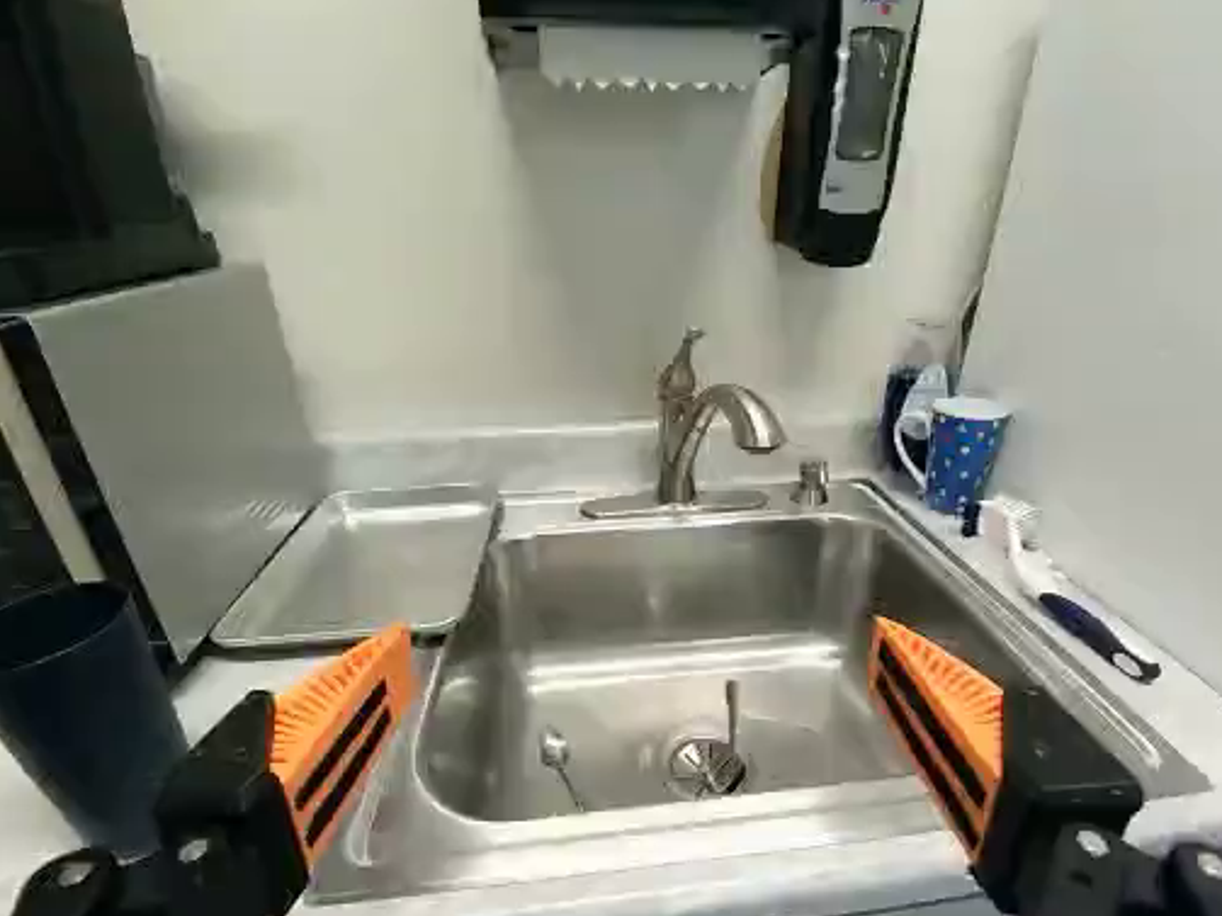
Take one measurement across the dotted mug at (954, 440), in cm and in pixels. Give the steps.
Physical span: about 10.5 cm
Opposite edges: (931, 416), (988, 476)
Span in pixels = sqrt((988 - 931)^2 + (476 - 416)^2) = 83 px
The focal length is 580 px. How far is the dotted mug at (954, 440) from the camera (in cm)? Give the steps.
Distance from the camera = focal length * physical span / span in pixels = 580 * 10.5 / 83 = 73.4 cm
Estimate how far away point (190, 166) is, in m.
0.659
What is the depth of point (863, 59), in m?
0.613
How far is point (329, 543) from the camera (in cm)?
73.6
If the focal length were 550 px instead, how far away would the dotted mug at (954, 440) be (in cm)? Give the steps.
Distance from the camera = focal length * physical span / span in pixels = 550 * 10.5 / 83 = 69.6 cm
